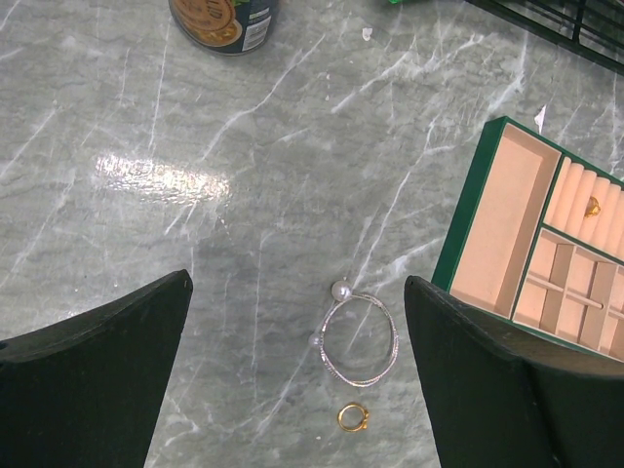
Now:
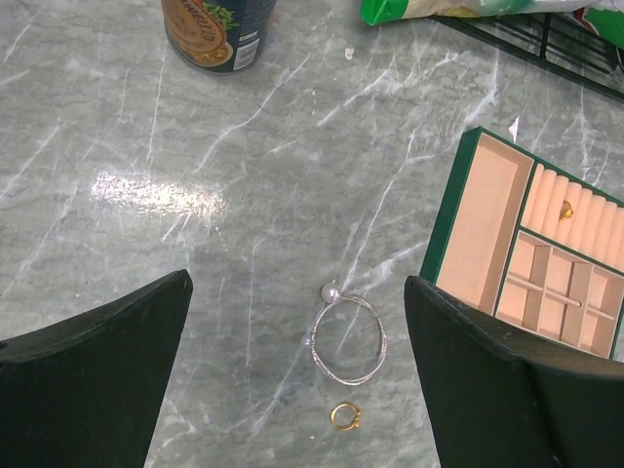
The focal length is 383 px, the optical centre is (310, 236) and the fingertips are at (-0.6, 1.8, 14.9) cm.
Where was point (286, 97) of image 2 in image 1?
[298, 82]
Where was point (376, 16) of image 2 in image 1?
out of view
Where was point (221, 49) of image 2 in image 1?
[229, 27]
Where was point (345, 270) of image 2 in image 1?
[357, 267]
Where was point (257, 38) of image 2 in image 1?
[269, 16]
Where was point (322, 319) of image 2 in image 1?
[331, 317]
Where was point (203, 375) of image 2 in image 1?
[207, 374]
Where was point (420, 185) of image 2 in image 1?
[438, 178]
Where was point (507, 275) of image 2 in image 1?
[527, 274]
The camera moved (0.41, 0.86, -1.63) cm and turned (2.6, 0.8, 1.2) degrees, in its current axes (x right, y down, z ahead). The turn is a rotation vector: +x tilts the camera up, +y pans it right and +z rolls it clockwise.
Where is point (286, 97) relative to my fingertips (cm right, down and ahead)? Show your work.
Match in image 1: (298, 82)
Lens distortion: small
Without the rotation = (298, 82) rotated by (-2.6, -0.8, -1.2) degrees = (290, 102)
Shift in y = 102 - 97 = 5 px, too small to triangulate
Depth: about 30.1 cm
Right of the camera = (x - centre x) * depth / focal length = (286 - 310) * 30.1 / 383 = -1.9 cm
Down from the camera = (y - centre y) * depth / focal length = (97 - 236) * 30.1 / 383 = -10.9 cm
From the fingertips = (right, down, depth) - fingertips = (-1.9, -10.9, 30.1) - (-0.6, 1.8, 14.9) = (-1.3, -12.7, 15.2) cm
Between the fingers? no
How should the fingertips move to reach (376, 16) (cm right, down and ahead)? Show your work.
Match in image 1: out of view, so can't triangulate
Depth: about 26.9 cm
Right of the camera: about 4.7 cm
Down from the camera: about -15.7 cm
From the fingertips = (right, down, depth) - fingertips = (4.7, -15.7, 26.9) - (-0.6, 1.8, 14.9) = (5.3, -17.5, 12.0) cm
Between the fingers? no
